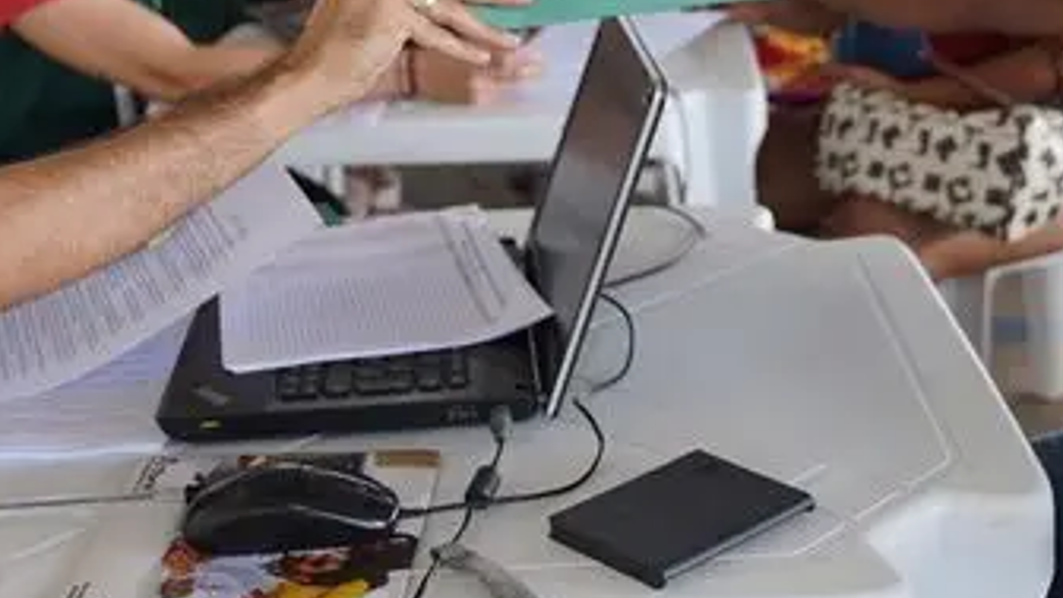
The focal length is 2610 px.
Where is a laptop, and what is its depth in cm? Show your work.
Pixel: (491, 365)
Opposite edges: (188, 441), (662, 105)
Span in pixels = sqrt((662 - 188)**2 + (441 - 105)**2) = 581 px
Actual span ~ 37.0 cm
Depth = focal length * actual span / span in pixels = 2610 * 37.0 / 581 = 166.2 cm
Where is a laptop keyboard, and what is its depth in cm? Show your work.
Pixel: (371, 378)
Opposite edges: (273, 387), (466, 371)
Span in pixels = sqrt((466 - 273)**2 + (387 - 371)**2) = 194 px
Actual span ~ 12.3 cm
Depth = focal length * actual span / span in pixels = 2610 * 12.3 / 194 = 165.5 cm
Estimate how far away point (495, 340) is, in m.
1.72
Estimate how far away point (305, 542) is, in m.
1.48
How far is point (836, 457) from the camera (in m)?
1.59
